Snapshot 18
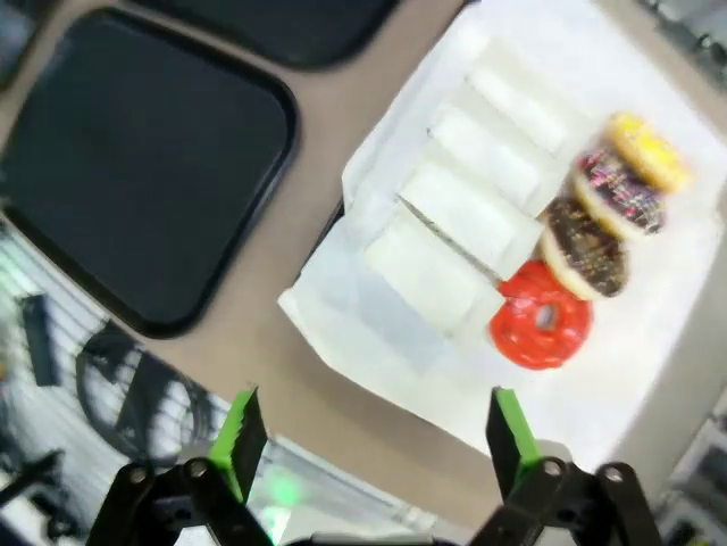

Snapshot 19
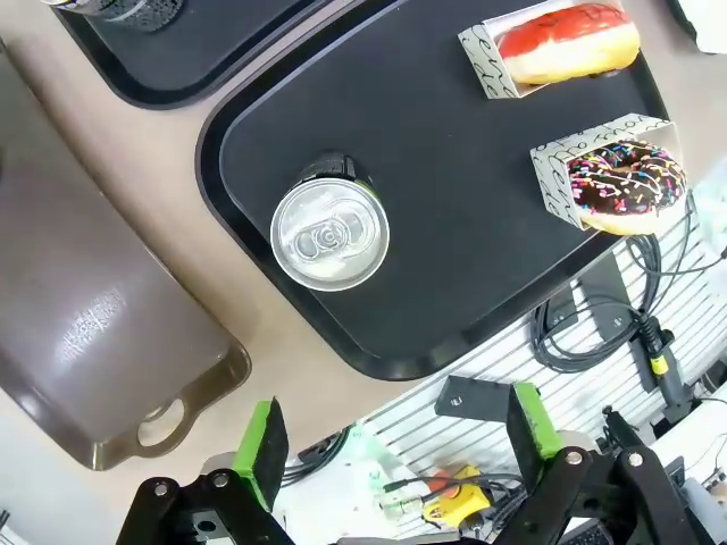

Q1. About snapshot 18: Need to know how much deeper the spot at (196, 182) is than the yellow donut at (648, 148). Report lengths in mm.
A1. 79 millimeters

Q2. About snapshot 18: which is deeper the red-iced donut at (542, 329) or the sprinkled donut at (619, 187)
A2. the red-iced donut

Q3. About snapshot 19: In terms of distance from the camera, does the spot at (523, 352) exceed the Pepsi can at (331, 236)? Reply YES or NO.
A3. YES

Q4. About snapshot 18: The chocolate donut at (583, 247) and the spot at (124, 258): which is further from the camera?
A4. the spot at (124, 258)

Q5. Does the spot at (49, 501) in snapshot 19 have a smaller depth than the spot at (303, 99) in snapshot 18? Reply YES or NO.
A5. NO

